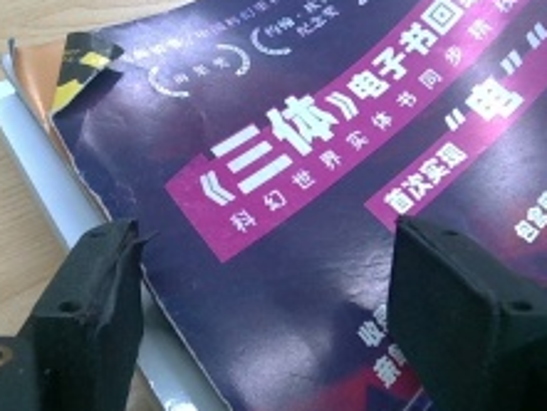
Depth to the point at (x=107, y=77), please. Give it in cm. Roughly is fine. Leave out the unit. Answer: 13
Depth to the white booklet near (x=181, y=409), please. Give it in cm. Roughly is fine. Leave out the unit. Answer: 9
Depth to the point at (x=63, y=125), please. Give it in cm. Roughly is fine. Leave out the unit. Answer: 11
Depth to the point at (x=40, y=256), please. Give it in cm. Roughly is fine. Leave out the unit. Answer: 14
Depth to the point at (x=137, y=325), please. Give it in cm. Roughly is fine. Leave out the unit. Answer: 9
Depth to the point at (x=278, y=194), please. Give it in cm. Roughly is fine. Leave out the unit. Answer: 11
